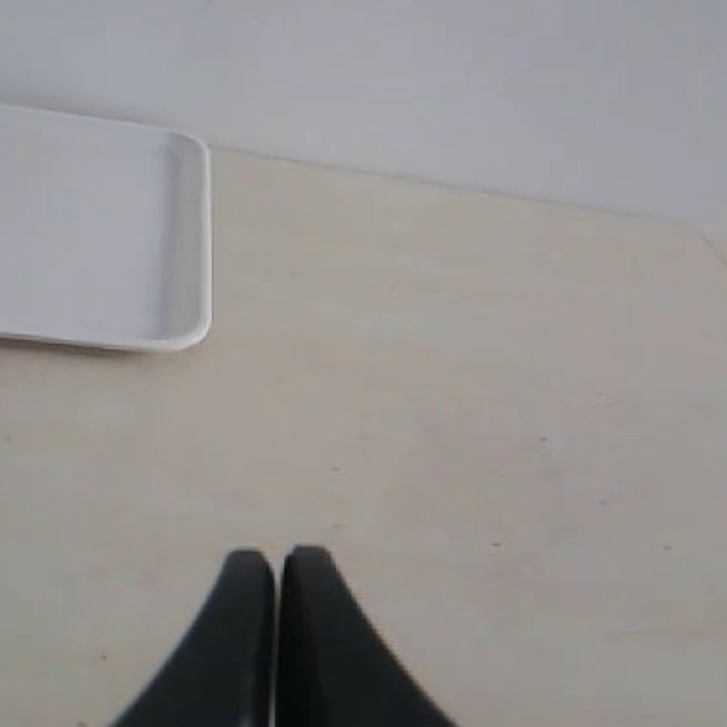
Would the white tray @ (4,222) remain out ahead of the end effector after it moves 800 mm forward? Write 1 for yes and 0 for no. 0
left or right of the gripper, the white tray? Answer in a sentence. Aligning the TCP with the white tray requires a shift to the left.
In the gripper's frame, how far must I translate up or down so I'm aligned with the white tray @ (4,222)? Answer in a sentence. The gripper's vertical error to the white tray @ (4,222), expressed in its own frame, is 37 mm down.
